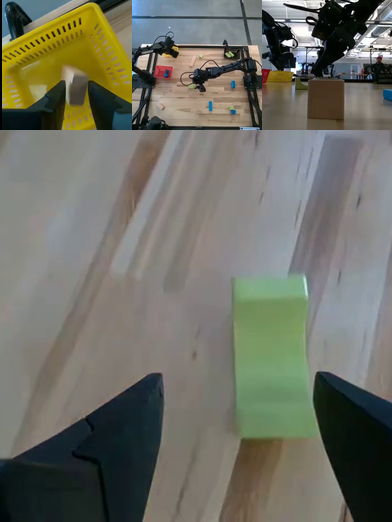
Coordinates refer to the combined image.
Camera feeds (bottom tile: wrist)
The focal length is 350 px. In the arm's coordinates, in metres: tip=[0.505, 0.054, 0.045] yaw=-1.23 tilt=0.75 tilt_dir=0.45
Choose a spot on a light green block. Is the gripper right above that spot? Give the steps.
Light green block: at (271, 352)
Going straight down, the gripper lands at: (243, 404)
Gap right in the image ≈ 0.011 m
Gap up in the image ≈ 0.020 m
Image right, in the arm's axes = (cos(yaw), sin(yaw)) = (cos(-1.23), sin(-1.23)) = (0.334, -0.942)
Image up, in the arm's axes = (-sin(yaw), cos(yaw)) = (0.942, 0.334)
Move = gap right × image right + gap up × image up = 0.011 × (0.334, -0.942) + 0.020 × (0.942, 0.334) = (0.023, -0.004) m
Target = tip + move = (0.505, 0.054) + (0.023, -0.004) = (0.528, 0.050) m
Length of the move = √(0.023² + (-0.004)²) = 0.023 m
Lined up (within 0.02 m)? 0.023 ≥ 0.02, so no
